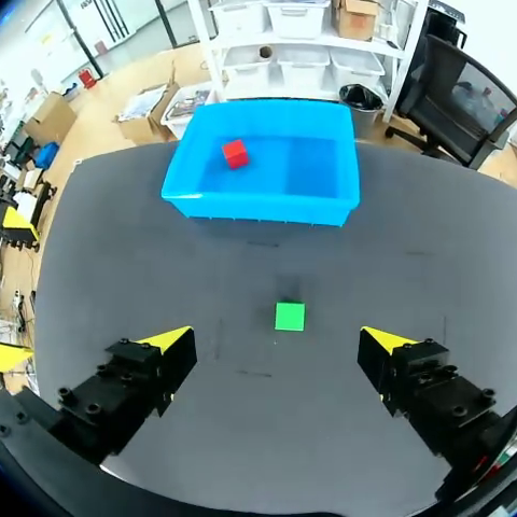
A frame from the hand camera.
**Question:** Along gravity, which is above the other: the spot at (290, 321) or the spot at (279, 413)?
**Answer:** the spot at (290, 321)

